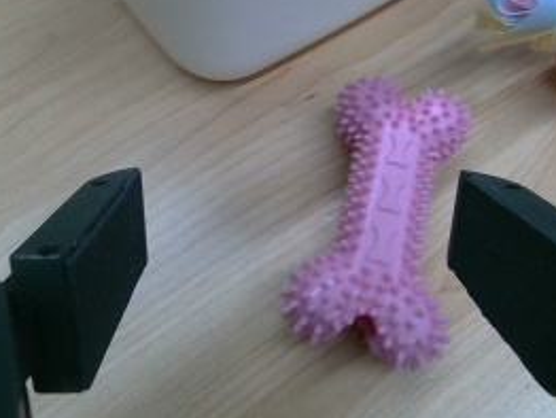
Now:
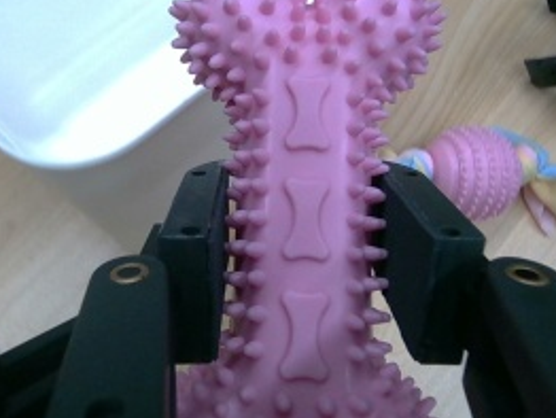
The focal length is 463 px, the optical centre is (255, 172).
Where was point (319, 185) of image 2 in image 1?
moved
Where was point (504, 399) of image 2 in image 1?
on the gripper
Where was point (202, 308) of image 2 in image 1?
on the gripper
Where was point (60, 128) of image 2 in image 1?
out of view
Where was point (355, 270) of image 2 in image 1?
moved
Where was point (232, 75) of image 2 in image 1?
moved
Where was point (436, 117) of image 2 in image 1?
out of view
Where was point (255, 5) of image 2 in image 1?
moved
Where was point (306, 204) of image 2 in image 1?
moved
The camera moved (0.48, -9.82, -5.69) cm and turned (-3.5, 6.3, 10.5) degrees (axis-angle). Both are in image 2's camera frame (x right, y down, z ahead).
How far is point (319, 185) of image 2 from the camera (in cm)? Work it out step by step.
Same point in image 1: it moved, so can't triangulate
Depth by eye: about 7.9 cm
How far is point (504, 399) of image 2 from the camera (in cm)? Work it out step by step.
Same point in image 1: it moves with the camera, so can't triangulate
Depth by eye: about 6.1 cm
